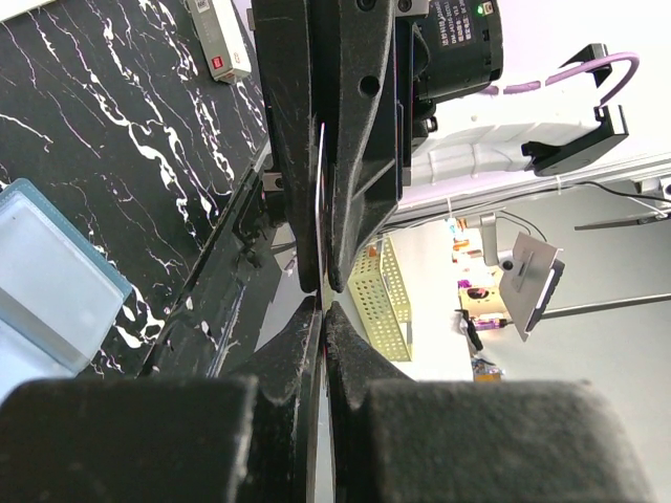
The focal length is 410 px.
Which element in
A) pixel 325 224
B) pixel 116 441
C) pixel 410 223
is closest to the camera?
pixel 116 441

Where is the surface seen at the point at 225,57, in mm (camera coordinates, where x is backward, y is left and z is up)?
(-497, 124, 240)

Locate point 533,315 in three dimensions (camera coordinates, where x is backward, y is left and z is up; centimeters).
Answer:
(-82.0, -41.1, -12.4)

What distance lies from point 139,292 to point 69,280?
0.237 feet

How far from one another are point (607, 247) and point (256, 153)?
3.181 metres

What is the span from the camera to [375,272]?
34.05 inches

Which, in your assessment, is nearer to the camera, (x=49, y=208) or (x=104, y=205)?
(x=49, y=208)

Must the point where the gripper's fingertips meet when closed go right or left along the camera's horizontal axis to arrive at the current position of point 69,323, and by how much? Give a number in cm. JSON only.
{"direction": "left", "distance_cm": 15.5}

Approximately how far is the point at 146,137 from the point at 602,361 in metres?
2.927

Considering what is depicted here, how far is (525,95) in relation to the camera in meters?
0.356

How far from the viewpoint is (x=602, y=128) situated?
14.81 inches

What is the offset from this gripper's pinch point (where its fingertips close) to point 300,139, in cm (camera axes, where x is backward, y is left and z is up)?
(-1.1, 0.9, 6.3)

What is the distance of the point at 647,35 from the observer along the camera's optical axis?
657 mm

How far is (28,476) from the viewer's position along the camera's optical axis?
0.029 metres

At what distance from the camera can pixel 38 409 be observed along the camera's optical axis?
0.106ft

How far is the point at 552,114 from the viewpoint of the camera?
362mm

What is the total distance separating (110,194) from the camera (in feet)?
1.039

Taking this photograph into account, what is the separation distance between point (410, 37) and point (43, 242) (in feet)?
0.776

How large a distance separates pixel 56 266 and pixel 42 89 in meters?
0.127

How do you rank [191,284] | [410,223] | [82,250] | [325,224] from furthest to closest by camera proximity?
[410,223] → [191,284] → [82,250] → [325,224]

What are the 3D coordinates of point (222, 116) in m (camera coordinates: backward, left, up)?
(-0.514, 0.132, 0.172)

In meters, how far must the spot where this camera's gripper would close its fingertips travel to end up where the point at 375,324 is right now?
0.805

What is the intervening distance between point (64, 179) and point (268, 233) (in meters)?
0.304

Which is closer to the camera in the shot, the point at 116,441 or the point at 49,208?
the point at 116,441

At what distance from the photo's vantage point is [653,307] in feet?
8.852

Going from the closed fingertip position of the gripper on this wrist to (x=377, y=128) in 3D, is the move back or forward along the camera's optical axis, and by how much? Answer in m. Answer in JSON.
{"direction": "forward", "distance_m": 0.039}

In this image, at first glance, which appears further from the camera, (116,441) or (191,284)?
(191,284)
